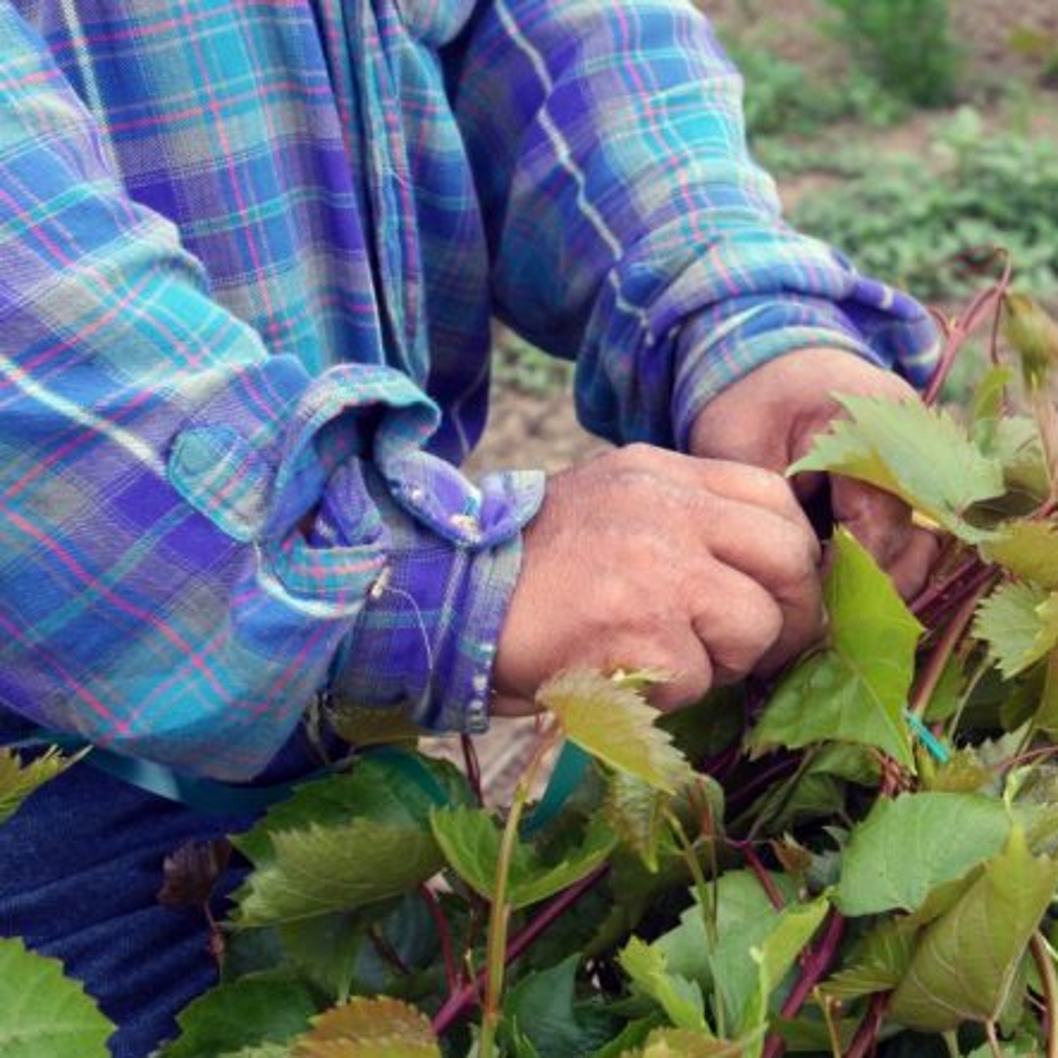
- depth reading for the green leaf seen at <347, 839>: 34 inches.
- width (the shirt cuff seen at <428, 586>): 4 inches.
- the green leaf seen at <347, 839> overall length: 3 inches.
- real distance the green leaf seen at <347, 839> to the shirt cuff seen at <428, 586>: 4 inches.
